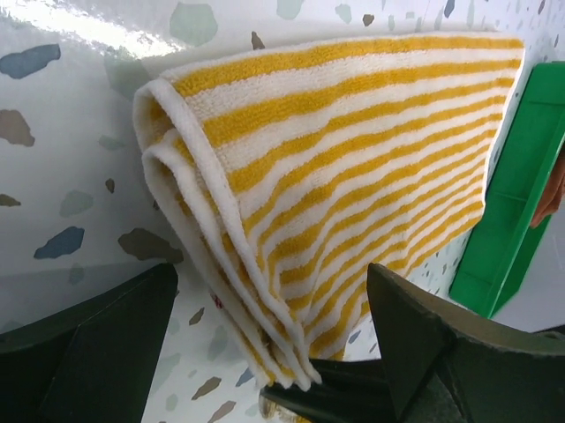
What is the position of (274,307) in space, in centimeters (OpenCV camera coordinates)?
(-0.6, 3.8, 13.8)

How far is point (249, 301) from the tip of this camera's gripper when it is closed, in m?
0.02

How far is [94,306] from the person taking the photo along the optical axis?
9.5 cm

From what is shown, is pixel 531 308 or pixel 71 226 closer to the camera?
pixel 71 226

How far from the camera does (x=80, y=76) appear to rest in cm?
10.5

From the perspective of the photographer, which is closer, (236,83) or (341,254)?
(236,83)

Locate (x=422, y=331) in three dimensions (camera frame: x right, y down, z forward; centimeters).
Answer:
(3.5, 3.0, 8.8)

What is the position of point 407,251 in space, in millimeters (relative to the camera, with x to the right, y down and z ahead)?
(104, 32, 298)

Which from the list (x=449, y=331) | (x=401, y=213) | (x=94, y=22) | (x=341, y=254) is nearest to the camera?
(x=449, y=331)

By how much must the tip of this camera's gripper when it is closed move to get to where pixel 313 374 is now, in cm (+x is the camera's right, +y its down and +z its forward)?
(2.0, 4.7, 0.4)

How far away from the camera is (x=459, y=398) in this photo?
0.07 meters

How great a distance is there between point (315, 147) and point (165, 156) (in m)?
0.08

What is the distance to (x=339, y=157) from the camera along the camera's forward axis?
183 mm

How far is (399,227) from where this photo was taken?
0.891 feet

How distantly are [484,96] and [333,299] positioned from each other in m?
0.23

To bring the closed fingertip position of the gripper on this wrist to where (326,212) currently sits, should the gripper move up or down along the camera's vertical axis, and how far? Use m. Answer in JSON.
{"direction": "up", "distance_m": 0.025}

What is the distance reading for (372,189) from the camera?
0.723ft

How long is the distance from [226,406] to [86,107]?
19.1cm

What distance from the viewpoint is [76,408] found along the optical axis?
0.253 feet

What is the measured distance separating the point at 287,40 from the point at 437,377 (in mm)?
144

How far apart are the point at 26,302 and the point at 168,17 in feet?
0.36

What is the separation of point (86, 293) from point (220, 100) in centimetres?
8.7

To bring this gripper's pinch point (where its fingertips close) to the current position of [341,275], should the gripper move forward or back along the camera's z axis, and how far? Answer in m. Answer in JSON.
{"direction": "forward", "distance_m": 0.077}

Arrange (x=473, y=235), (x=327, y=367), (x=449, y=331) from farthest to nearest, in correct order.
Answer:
(x=473, y=235), (x=327, y=367), (x=449, y=331)

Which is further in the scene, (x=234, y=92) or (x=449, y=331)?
(x=234, y=92)

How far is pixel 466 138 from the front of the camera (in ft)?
1.00

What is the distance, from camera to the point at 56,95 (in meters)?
0.10
